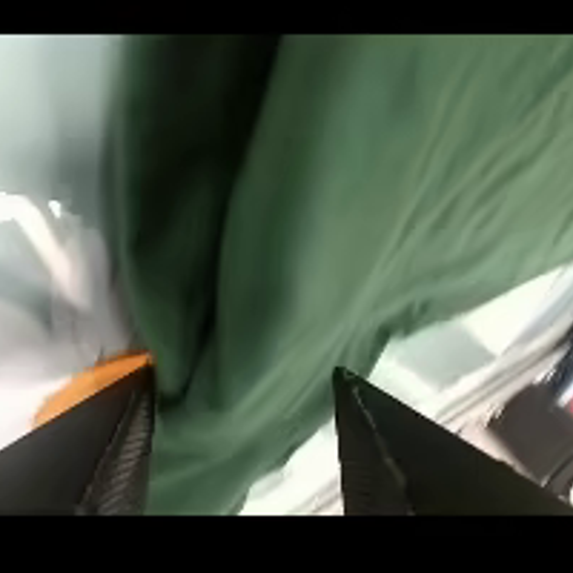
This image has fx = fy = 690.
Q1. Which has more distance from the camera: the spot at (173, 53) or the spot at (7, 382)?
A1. spot at (7, 382)

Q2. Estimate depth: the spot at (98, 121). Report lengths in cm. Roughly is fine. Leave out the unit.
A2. 11

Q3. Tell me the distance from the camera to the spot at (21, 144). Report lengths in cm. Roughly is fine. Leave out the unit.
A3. 10

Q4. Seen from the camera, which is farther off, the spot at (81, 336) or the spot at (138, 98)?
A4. spot at (81, 336)

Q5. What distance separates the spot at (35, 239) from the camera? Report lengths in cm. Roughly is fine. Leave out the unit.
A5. 12

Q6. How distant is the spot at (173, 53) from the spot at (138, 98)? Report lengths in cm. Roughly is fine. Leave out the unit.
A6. 1

